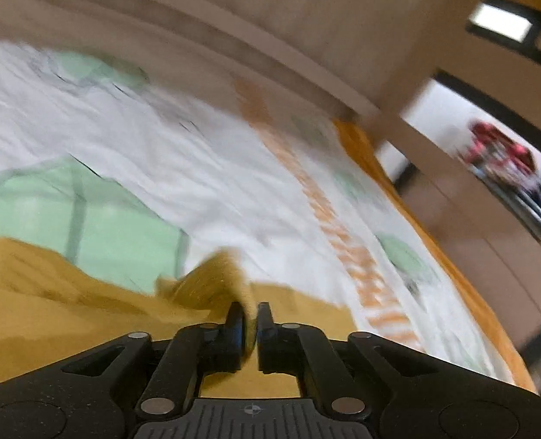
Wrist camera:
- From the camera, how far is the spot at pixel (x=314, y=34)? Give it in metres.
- 0.999 m
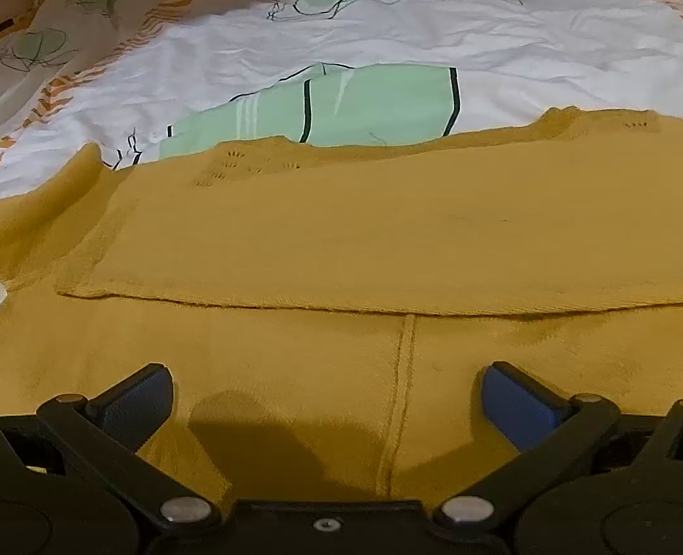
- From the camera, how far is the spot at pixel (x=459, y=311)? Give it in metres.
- 0.149 m
